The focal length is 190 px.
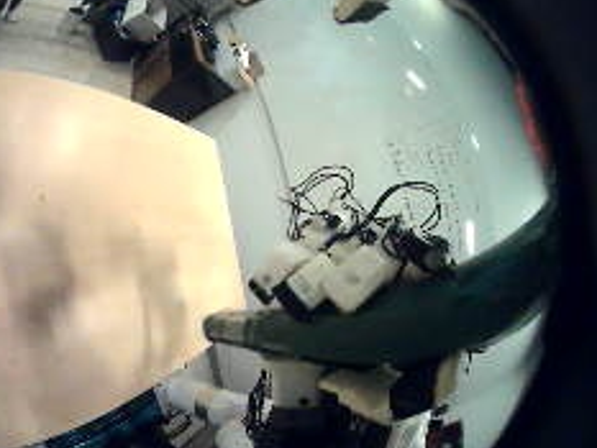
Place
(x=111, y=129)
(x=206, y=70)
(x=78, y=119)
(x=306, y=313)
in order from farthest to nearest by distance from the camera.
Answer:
1. (x=206, y=70)
2. (x=111, y=129)
3. (x=78, y=119)
4. (x=306, y=313)

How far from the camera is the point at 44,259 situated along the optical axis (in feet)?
0.37

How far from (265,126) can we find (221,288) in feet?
3.41

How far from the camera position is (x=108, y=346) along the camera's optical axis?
19.0 cm

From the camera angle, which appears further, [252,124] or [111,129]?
[252,124]

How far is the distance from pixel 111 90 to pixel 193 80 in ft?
2.25

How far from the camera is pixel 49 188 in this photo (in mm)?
135

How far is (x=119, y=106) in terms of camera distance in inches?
11.74

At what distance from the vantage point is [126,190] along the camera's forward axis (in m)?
0.31

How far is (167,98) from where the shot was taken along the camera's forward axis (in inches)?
37.97

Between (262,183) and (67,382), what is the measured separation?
1.23 metres

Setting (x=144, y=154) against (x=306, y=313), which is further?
(x=144, y=154)

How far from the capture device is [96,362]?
15.3 centimetres

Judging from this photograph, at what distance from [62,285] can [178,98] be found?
1.40 metres

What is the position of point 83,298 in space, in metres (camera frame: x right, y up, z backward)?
(-0.353, -0.131, -0.170)

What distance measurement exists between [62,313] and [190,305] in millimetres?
330

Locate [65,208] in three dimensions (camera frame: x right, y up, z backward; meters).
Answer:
(-0.388, 0.039, -0.164)

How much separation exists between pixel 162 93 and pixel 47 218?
1245mm

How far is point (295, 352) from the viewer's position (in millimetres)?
77

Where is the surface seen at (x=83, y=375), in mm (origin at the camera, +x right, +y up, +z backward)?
(-334, -274, -119)

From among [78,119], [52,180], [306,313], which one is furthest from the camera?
[78,119]

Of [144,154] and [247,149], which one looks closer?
[144,154]

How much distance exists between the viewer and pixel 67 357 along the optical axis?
106mm
